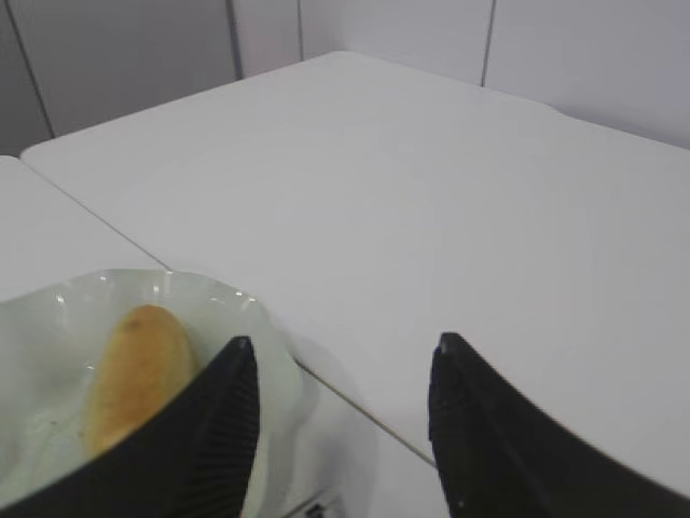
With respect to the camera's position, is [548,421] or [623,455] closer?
[548,421]

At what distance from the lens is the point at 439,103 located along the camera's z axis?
0.764 metres

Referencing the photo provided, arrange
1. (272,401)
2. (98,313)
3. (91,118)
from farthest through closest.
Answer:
(91,118) > (98,313) > (272,401)

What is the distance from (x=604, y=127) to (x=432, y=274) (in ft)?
1.302

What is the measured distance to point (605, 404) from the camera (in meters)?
0.345

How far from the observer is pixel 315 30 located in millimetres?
1004

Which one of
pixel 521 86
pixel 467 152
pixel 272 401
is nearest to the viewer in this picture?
pixel 272 401

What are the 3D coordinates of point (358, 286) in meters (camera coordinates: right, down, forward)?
(0.009, 0.040, 0.439)

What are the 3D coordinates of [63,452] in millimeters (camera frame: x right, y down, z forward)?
(-166, 126, 312)

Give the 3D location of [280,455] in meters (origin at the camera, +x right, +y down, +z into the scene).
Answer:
(-0.039, 0.128, 0.314)

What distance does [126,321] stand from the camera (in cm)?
31.7

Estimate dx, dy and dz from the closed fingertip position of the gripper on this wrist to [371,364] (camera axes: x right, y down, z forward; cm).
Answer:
(1.8, 6.3, 25.0)

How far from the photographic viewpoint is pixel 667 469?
1.008 feet

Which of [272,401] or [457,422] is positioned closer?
[457,422]

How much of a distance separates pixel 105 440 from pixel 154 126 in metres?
0.525

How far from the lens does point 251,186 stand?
0.573 meters

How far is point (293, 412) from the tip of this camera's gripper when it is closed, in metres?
0.189

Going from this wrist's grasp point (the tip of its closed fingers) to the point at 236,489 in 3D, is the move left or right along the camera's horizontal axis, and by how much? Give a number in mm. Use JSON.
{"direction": "left", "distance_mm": 19}

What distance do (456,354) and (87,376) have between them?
31.8cm

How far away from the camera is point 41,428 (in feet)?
1.065

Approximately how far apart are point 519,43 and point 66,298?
665mm

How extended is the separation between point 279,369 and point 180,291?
0.332ft

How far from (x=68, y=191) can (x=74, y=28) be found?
0.482 metres

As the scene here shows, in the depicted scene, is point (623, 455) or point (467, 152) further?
point (467, 152)

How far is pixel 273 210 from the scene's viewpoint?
1.750 feet

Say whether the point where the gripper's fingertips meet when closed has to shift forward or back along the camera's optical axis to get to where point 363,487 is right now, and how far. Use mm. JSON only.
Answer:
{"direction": "forward", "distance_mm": 178}

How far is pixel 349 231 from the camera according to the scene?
1.652ft
